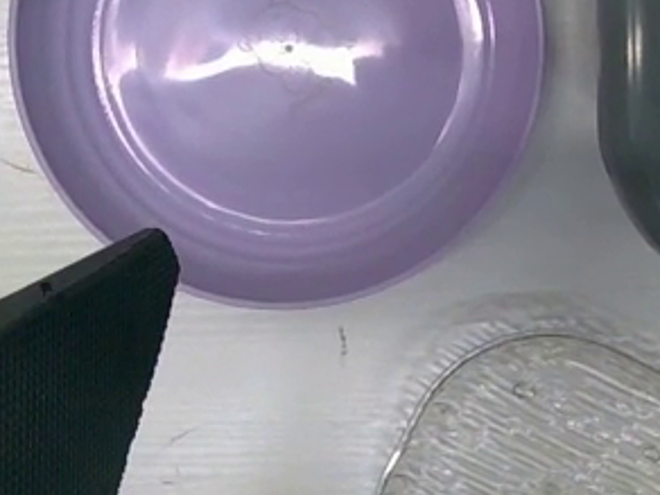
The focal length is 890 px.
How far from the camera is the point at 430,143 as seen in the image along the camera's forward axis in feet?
1.17

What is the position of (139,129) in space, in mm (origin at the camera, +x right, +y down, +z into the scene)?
(-75, -47, 364)

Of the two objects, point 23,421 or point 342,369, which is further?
point 342,369

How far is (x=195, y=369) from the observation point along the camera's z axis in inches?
15.05

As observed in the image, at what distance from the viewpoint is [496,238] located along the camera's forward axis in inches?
14.26

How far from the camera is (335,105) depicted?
35.6 cm

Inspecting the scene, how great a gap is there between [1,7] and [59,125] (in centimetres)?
5.2

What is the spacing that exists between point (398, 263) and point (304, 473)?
0.10 m

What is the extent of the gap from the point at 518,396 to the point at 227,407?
0.12 metres

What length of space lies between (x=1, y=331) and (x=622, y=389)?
314 millimetres

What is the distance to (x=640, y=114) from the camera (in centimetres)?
21.0

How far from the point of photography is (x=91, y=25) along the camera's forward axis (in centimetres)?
35.6

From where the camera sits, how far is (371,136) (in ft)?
1.17

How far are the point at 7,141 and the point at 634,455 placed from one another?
0.945ft

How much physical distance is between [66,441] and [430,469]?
0.28 metres

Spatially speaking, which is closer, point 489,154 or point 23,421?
point 23,421

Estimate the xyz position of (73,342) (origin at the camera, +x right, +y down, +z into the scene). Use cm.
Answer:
(-3.1, 1.1, 11.8)

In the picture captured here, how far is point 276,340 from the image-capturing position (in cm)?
37.8

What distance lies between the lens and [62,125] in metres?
0.36

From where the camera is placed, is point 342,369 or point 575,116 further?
point 342,369

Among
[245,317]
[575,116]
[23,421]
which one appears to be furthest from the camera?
[245,317]

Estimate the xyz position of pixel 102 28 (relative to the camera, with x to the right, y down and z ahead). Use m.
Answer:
(-0.089, -0.087, 0.357)

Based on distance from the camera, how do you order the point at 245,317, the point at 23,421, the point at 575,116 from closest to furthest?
the point at 23,421 → the point at 575,116 → the point at 245,317
